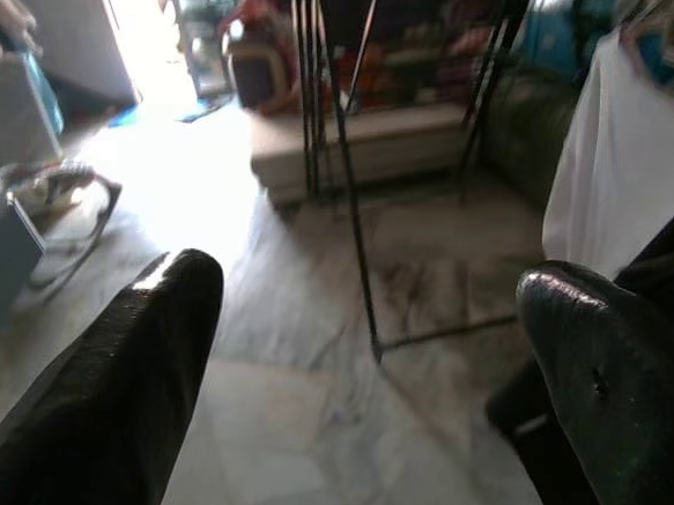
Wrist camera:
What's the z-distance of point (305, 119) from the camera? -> ~136.9 centimetres.
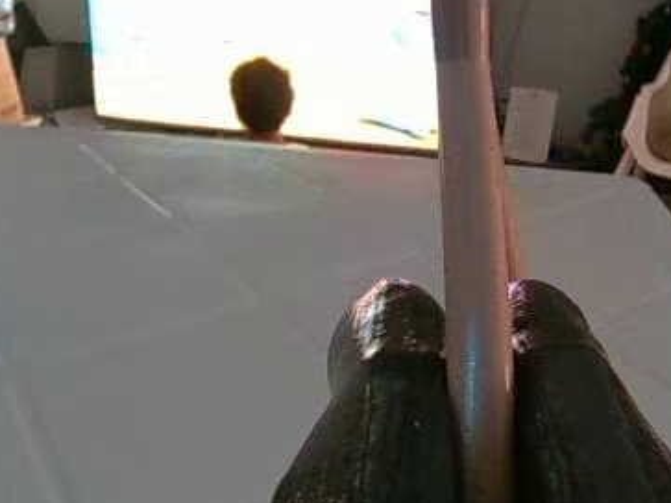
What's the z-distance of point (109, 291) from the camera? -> ~45.8 centimetres.
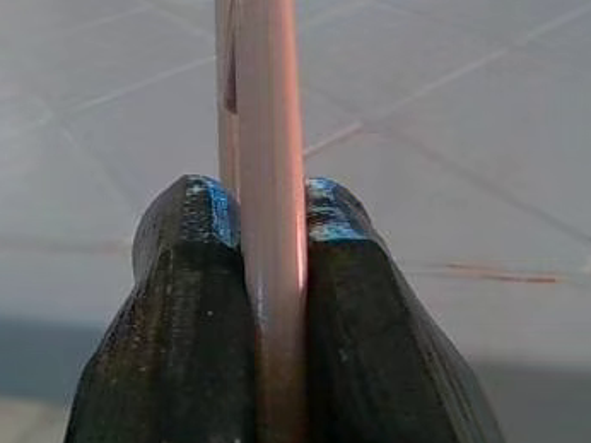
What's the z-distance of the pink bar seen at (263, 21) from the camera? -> ~7.6 centimetres.
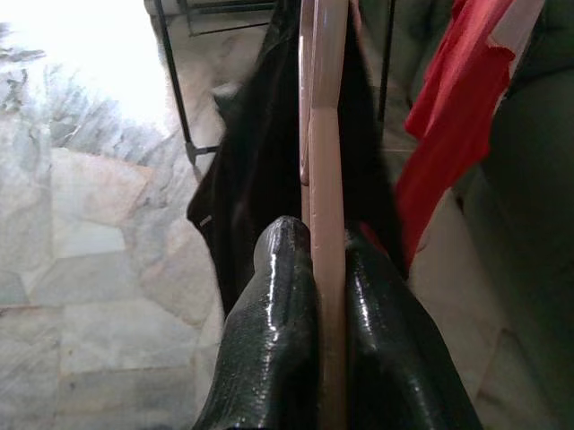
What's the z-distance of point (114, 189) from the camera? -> ~98.1 centimetres.
